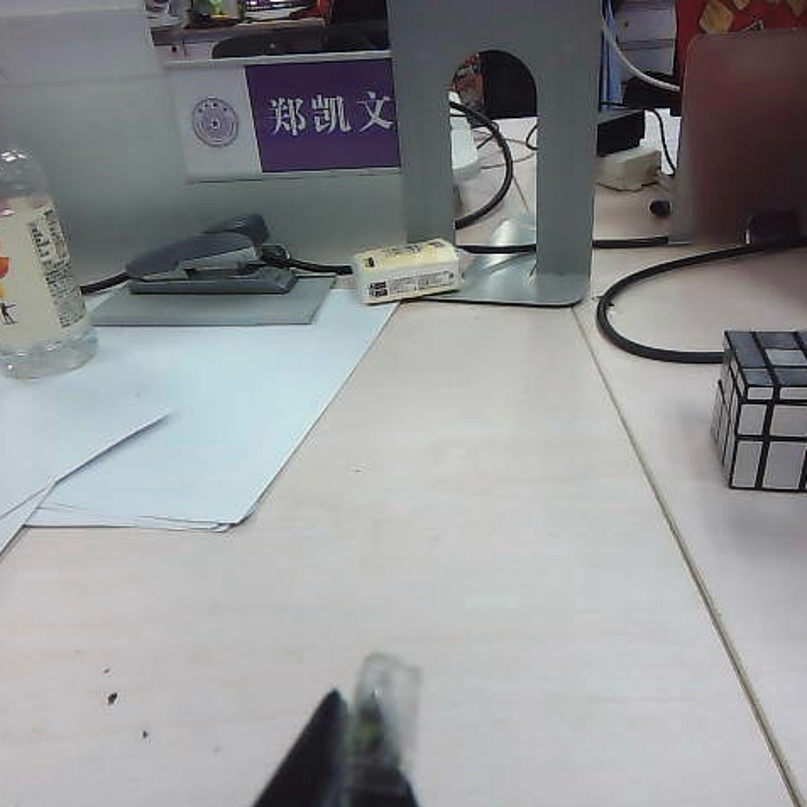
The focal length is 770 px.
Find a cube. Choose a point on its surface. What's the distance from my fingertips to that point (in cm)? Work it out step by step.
Where the fingertips would meet: pixel (348, 703), depth: about 9.6 cm
Cube: pixel (801, 396), depth: about 34.0 cm
Ahead = object depth - fingertip depth = 34.0 - 9.6 = 24.4 cm
Right of the fingertips: about 17.6 cm
Down from the fingertips: about -4.0 cm
Distance = sqrt(ahead^2 + right^2 + down^2) = sqrt(24.4^2 + 17.6^2 + (-4.0)^2) = 30.3 cm
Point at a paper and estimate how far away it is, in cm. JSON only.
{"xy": [247, 389], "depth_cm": 48.7}
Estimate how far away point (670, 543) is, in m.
0.34
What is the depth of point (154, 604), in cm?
32.7
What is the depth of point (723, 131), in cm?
63.2
